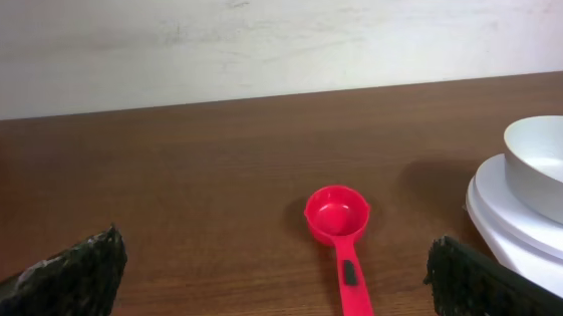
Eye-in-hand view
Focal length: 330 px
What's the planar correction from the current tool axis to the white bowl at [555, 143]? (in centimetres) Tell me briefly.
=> Move 26.3 centimetres right and 7.1 centimetres down.
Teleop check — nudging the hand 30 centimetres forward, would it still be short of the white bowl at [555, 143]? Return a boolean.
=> False
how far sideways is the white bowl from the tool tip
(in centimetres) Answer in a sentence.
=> The off-center distance of the white bowl from the gripper centerline is 26.3 centimetres right.
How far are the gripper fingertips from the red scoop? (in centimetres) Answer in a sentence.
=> From the fingertips, the distance to the red scoop comes to 23.7 centimetres.
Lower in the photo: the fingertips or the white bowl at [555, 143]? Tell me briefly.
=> The fingertips are lower in the photo.
